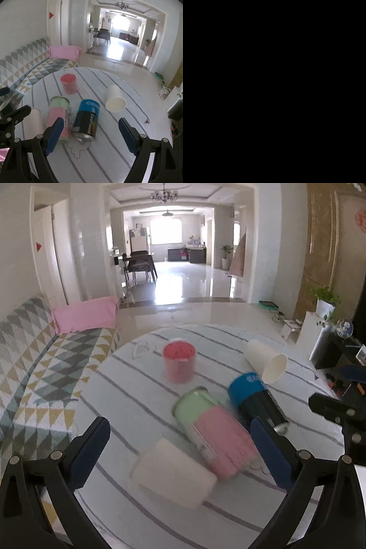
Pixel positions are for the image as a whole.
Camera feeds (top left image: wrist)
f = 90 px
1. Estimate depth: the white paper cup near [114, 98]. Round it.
10 inches
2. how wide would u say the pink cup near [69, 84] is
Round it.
2 inches
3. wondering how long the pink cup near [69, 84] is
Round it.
3 inches
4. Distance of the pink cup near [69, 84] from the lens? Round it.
11 inches
